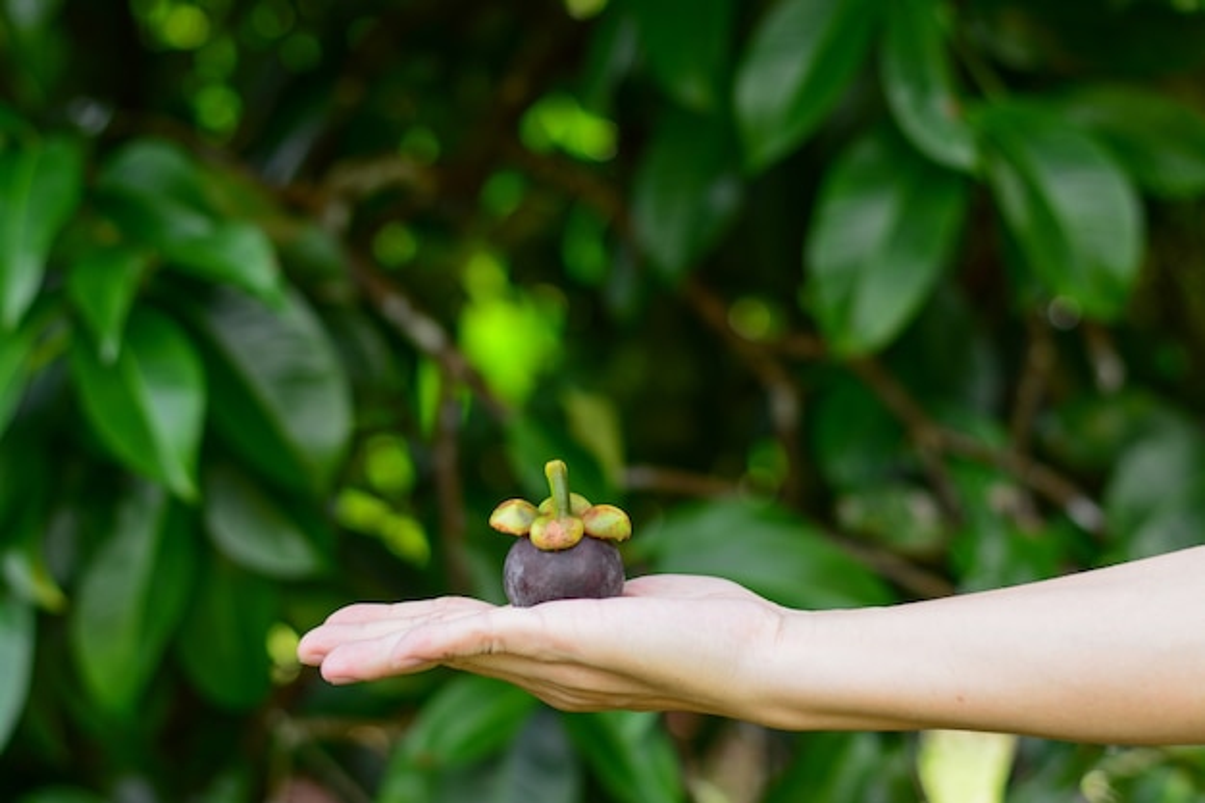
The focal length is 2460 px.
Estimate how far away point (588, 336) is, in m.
1.819
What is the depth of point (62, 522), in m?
1.305
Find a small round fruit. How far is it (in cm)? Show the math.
Pixel: (563, 572)
Edge pixels: (503, 576), (622, 569)
Apparent span = √((622 − 503)² + (576 − 569)²) = 119 px
Physical span ≈ 4.7 cm
Depth = focal length × physical span / apparent span = 2460 × 4.7 / 119 = 97.2 cm
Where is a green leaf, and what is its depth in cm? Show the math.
Pixel: (759, 555)
Edge pixels: (647, 526), (890, 592)
Apparent span = √((890 − 647)² + (592 − 526)²) = 252 px
Physical span ≈ 13.0 cm
Depth = focal length × physical span / apparent span = 2460 × 13.0 / 252 = 126.9 cm
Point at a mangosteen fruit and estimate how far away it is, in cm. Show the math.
Pixel: (561, 545)
Edge pixels: (489, 522), (622, 559)
Apparent span = √((622 − 489)² + (559 − 522)²) = 138 px
Physical span ≈ 5.4 cm
Depth = focal length × physical span / apparent span = 2460 × 5.4 / 138 = 96.3 cm
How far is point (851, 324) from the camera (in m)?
1.295
